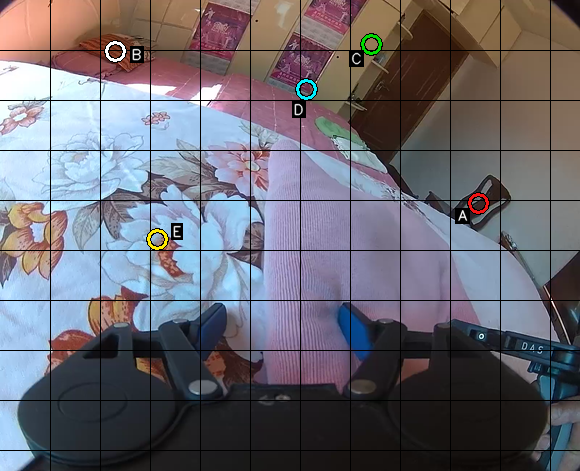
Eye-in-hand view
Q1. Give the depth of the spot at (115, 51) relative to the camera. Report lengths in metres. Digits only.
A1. 0.98

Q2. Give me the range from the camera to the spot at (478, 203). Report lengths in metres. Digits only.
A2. 2.00

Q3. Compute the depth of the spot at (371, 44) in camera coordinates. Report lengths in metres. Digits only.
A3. 1.77

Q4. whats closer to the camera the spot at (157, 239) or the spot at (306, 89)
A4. spot at (157, 239)

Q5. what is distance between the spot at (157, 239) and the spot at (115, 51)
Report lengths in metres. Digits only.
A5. 1.58

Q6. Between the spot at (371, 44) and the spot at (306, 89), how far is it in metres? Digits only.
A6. 0.74

